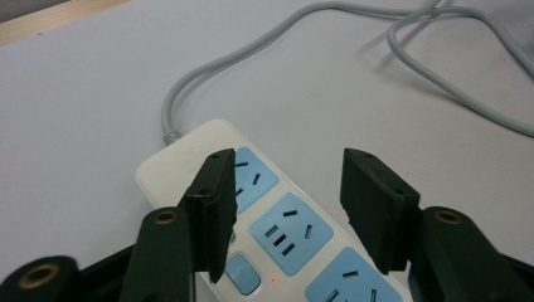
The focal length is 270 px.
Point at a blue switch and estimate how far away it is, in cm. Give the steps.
Position in the image: (242, 276)
Opposite edges: (233, 281), (252, 267)
Span in the image = sqrt((252 - 233)^2 + (281 - 267)^2) = 24 px
Physical span: about 1.1 cm
Depth = focal length * physical span / span in the image = 270 * 1.1 / 24 = 12.4 cm
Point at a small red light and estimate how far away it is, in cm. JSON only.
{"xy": [272, 279], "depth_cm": 13.3}
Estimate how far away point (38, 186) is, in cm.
19.2
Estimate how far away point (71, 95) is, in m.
0.243
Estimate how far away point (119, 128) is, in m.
0.222
